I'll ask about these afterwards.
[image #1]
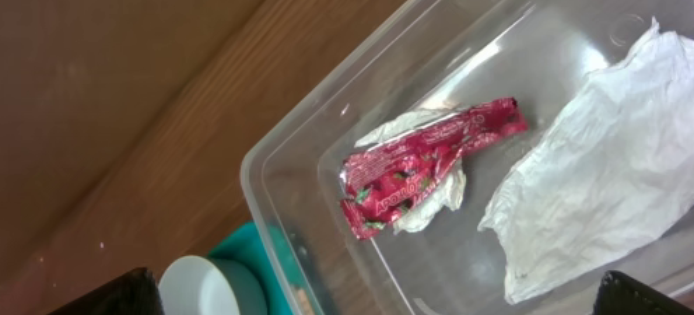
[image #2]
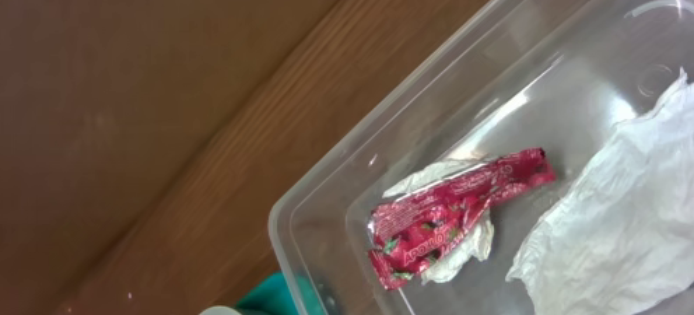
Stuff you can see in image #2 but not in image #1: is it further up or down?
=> up
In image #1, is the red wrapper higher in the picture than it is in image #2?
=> yes
